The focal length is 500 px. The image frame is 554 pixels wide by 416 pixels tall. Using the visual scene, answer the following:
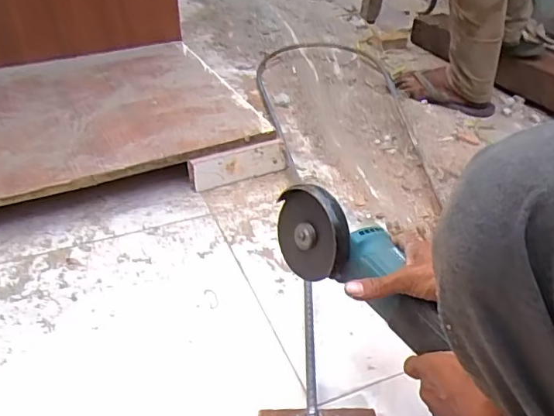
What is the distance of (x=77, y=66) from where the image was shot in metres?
1.193

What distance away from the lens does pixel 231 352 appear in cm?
64.3

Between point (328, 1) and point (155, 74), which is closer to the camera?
point (155, 74)

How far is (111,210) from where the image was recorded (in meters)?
0.884

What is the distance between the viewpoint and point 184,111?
1014 millimetres

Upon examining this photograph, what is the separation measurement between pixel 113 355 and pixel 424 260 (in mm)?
409

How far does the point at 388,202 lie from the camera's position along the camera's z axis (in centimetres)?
91.3

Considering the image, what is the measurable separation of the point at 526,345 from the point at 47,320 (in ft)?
2.056

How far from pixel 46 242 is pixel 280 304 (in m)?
0.404

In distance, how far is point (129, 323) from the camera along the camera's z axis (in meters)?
0.678

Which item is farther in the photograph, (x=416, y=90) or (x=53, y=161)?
(x=416, y=90)

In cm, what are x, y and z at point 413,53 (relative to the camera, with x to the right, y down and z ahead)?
(42.1, -47.9, 155.4)

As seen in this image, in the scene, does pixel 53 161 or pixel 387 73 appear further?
pixel 387 73

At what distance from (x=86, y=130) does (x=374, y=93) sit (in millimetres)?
734

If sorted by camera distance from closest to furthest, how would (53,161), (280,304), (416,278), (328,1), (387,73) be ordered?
(416,278) < (280,304) < (53,161) < (387,73) < (328,1)

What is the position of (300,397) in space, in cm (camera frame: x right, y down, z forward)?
(2.7, 22.3, 58.8)

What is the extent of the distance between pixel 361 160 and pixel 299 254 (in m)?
0.522

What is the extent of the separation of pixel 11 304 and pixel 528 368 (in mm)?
680

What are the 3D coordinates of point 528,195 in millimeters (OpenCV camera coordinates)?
(109, -5, 217)

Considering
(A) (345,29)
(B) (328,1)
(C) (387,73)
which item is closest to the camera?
(C) (387,73)

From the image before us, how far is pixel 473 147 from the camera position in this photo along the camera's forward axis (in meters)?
1.074

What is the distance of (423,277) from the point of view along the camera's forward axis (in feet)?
1.475

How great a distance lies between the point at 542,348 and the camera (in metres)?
0.230
